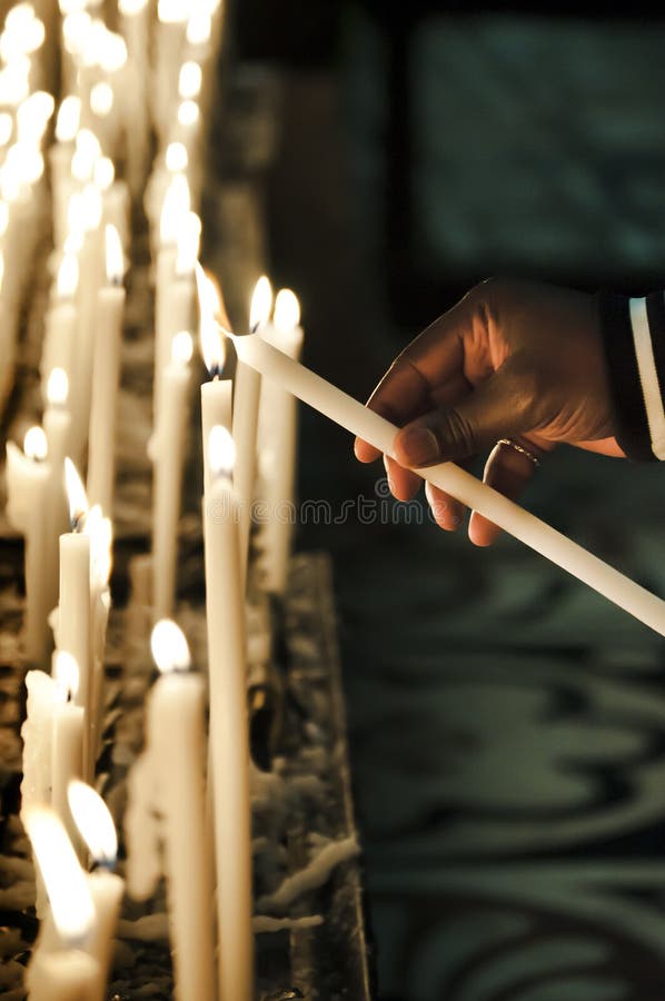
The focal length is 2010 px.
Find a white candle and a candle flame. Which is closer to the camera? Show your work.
White candle: pixel (247, 418), depth ≈ 101.0 cm
Candle flame: pixel (60, 874), depth ≈ 72.6 cm
Comparison: 72.6 < 101.0
Answer: candle flame
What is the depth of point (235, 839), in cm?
82.7
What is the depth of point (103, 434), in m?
1.13
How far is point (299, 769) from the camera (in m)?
1.06
